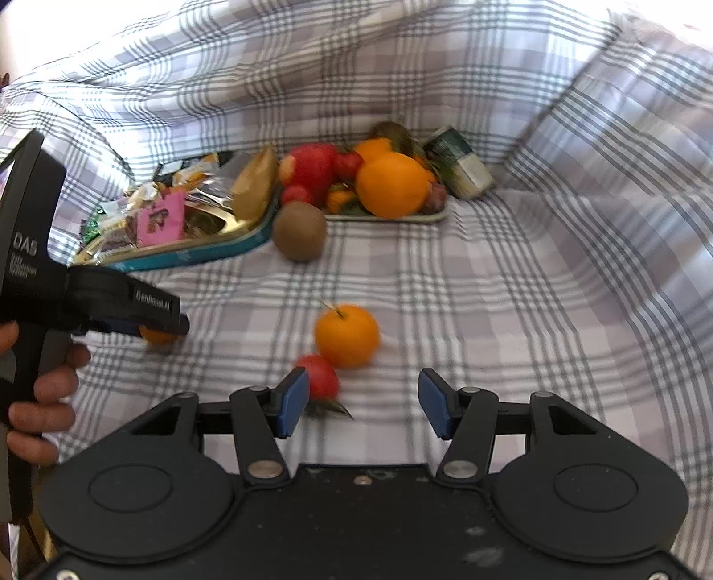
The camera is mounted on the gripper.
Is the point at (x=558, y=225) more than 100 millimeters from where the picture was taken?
yep
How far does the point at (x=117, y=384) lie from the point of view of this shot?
224 millimeters
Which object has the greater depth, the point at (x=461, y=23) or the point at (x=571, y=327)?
the point at (x=461, y=23)
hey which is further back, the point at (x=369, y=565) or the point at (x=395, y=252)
the point at (x=395, y=252)
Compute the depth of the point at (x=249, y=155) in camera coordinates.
411 millimeters
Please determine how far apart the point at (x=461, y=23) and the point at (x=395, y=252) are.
292 millimeters
